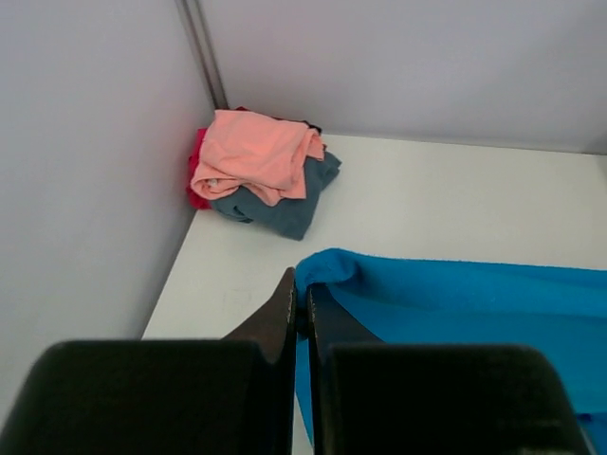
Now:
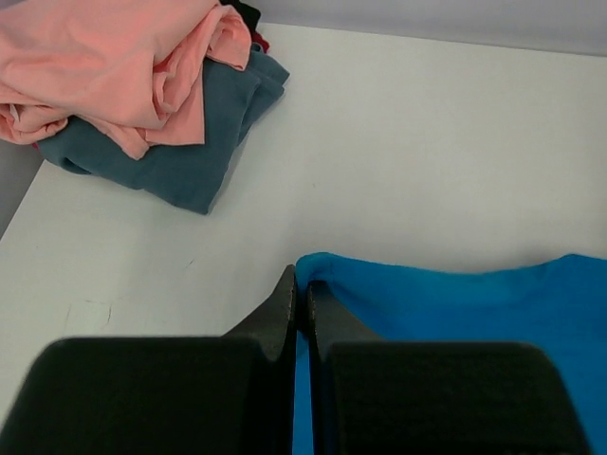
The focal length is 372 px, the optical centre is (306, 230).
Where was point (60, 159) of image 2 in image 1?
[232, 207]
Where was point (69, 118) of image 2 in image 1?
[239, 186]
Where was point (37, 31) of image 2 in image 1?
[227, 144]
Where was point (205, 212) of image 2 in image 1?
[300, 239]
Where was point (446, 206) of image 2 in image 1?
[439, 231]
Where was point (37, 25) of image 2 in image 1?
[226, 141]
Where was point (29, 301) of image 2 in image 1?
[199, 291]
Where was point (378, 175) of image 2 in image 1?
[399, 216]
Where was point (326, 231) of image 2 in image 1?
[372, 247]
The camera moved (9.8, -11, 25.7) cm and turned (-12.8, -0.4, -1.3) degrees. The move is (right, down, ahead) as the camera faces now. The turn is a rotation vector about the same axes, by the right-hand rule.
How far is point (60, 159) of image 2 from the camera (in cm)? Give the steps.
In image 1: (232, 207)
Lens distortion: small
Without the rotation = (232, 207) rotated by (12.8, 0.4, 1.3) degrees = (233, 119)
Parallax in x = 233 - 60 = 173 px
Pixels from centre = 233 - 306 = -73 px
Depth = (focal length * move right - pixels from centre * move ahead) / parallax = (372 * 9.8 - (-73) * 25.7) / 173 = (3645.6 - (-1876.1)) / 173 = 5521.7 / 173 = 31.9 cm
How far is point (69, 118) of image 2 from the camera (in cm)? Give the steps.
In image 1: (239, 186)
Lens distortion: small
Without the rotation = (239, 186) rotated by (12.8, 0.4, 1.3) degrees = (240, 96)
Parallax in x = 240 - 69 = 171 px
Pixels from centre = 240 - 306 = -66 px
Depth = (focal length * move right - pixels from centre * move ahead) / parallax = (372 * 9.8 - (-66) * 25.7) / 171 = (3645.6 - (-1696.2)) / 171 = 5341.8 / 171 = 31.2 cm
